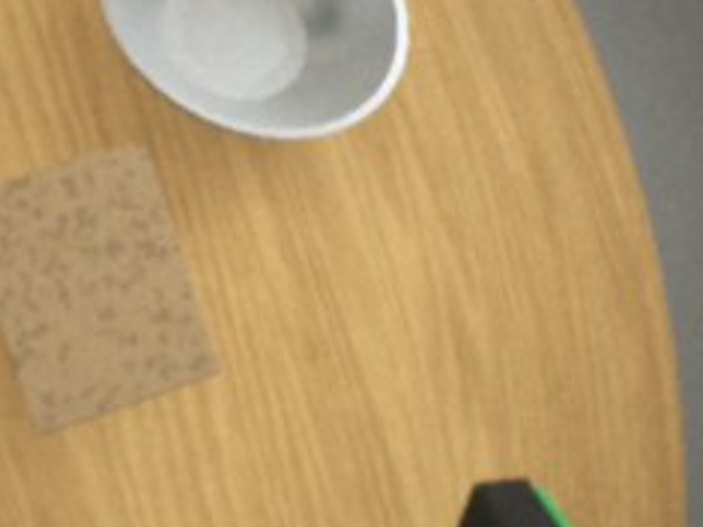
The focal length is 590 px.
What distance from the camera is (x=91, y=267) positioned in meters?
0.140

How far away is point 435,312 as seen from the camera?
0.271 metres

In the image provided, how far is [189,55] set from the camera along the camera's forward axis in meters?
0.225

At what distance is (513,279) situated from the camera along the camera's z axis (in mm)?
296

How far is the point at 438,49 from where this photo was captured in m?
0.292

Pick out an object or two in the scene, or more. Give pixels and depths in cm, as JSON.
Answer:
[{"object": "box", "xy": [88, 285], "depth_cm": 14.0}, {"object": "bowl", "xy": [252, 4], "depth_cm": 24.1}]
